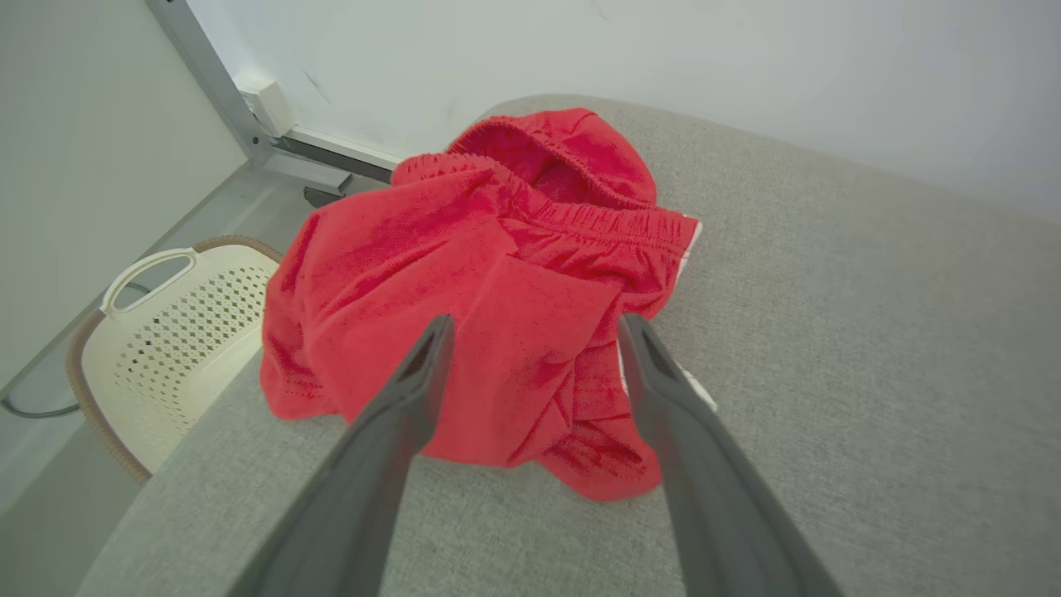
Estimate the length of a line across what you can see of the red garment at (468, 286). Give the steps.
Real span ≈ 17.6 cm
Endpoints: (284, 259), (655, 314)
Span in the image = sqrt((655 - 284)^2 + (314 - 259)^2) = 375 px
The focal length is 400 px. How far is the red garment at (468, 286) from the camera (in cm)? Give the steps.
Distance = focal length * real span / span in the image = 400 * 17.6 / 375 = 18.8 cm
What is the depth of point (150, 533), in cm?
16.5
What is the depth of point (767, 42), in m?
0.35
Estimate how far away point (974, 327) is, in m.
0.19
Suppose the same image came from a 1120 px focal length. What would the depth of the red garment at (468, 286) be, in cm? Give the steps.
Distance = focal length * real span / span in the image = 1120 * 17.6 / 375 = 52.6 cm
